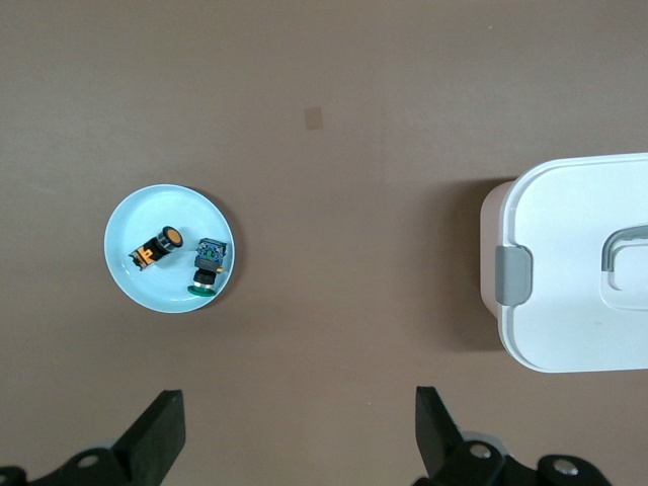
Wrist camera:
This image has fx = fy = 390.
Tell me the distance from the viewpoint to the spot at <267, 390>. about 60.2 centimetres
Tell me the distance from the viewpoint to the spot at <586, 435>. about 61.0 centimetres
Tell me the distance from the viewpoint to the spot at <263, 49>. about 52.6 centimetres
